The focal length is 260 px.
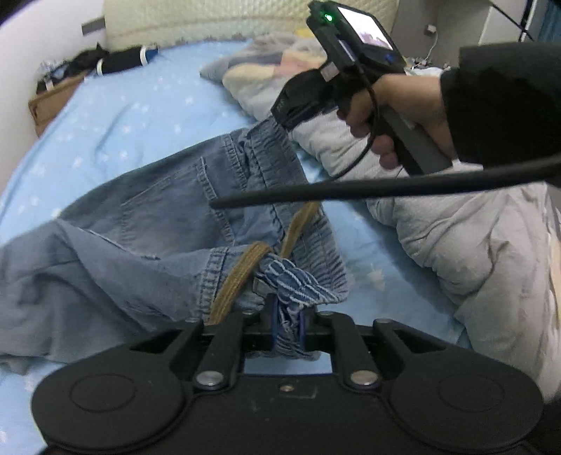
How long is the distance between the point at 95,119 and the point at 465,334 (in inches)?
39.88

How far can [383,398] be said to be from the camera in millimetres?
51

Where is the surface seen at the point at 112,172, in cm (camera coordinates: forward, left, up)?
(42.3, 35.7, 13.5)

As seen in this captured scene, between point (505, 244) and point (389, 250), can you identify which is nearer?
point (505, 244)

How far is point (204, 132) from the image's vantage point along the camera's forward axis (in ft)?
1.69

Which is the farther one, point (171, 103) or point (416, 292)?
point (171, 103)

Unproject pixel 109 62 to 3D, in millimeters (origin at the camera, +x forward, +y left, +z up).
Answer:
(789, 857, 843)

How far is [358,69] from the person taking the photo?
16.8 centimetres

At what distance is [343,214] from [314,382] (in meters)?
0.36

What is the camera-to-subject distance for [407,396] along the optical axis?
50mm

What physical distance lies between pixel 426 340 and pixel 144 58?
53.42 inches

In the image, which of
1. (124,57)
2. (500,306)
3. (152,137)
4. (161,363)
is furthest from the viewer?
(124,57)

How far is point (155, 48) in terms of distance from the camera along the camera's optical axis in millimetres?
909

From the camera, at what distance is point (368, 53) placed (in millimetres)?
170

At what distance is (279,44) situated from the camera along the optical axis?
2.865 feet

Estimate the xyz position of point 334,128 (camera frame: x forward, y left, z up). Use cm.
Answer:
(41.5, -8.0, 19.1)

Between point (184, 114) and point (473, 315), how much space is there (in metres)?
0.73

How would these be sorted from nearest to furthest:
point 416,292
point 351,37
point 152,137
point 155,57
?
point 351,37, point 416,292, point 152,137, point 155,57

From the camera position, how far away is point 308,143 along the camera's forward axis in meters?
0.45

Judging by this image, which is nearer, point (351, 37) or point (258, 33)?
point (351, 37)

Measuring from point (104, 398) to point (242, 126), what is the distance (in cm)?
57.2

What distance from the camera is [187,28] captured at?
947 mm

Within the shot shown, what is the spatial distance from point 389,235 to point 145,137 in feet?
1.80
